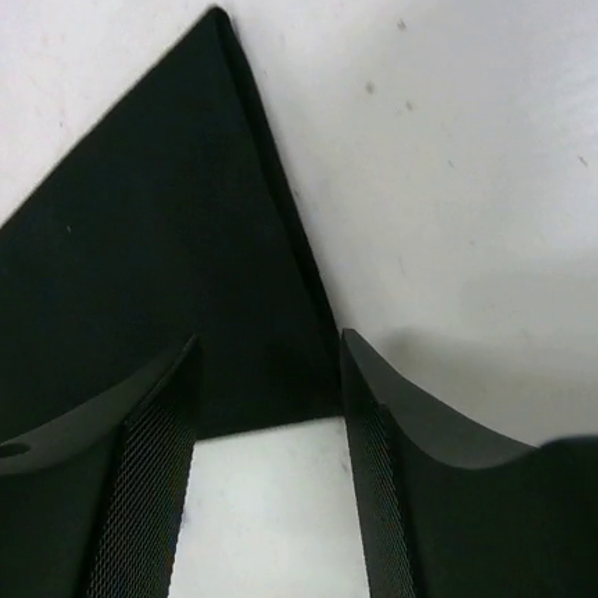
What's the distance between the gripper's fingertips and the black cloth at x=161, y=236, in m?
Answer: Approximately 0.106m
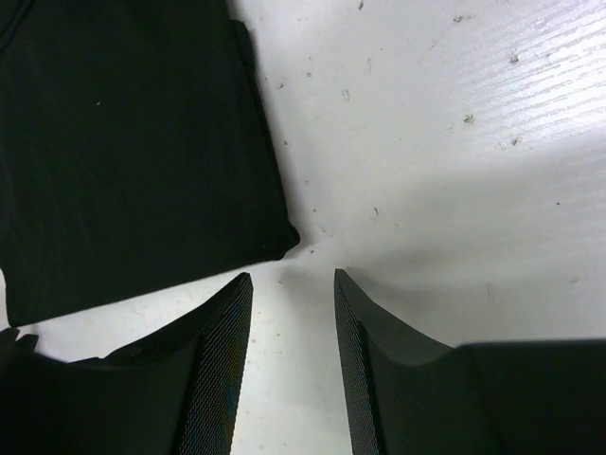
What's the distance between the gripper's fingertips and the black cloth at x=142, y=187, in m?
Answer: Approximately 0.124m
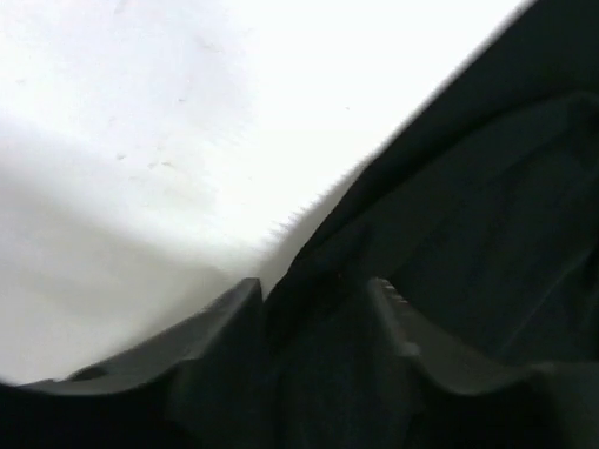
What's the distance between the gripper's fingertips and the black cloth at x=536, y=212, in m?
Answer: Approximately 0.127m
